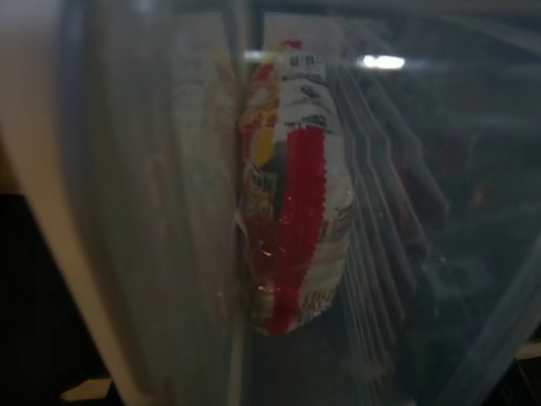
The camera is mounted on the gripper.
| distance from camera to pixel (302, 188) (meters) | 0.119 |
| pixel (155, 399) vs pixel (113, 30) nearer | pixel (155, 399) |
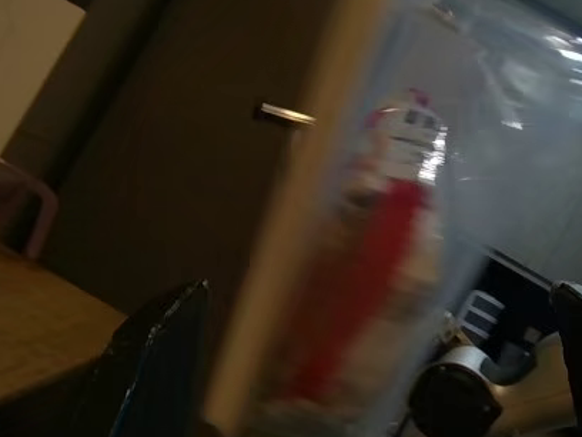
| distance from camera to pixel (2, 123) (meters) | 0.920 |
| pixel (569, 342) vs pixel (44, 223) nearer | pixel (569, 342) |
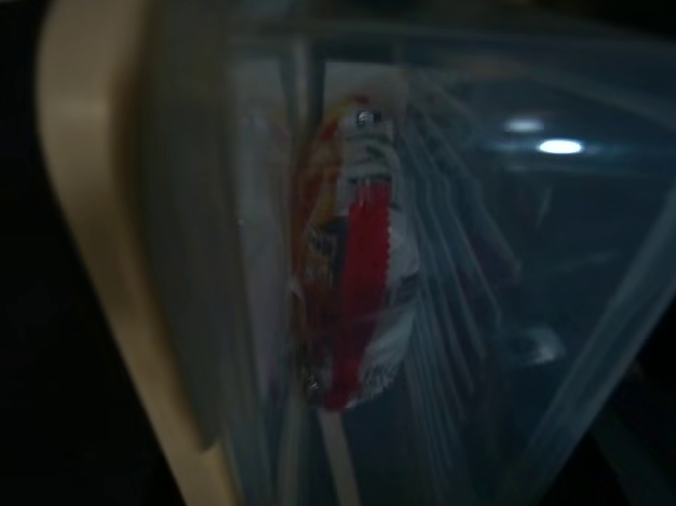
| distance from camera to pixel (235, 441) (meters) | 0.144 |
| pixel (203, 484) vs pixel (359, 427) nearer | pixel (203, 484) |
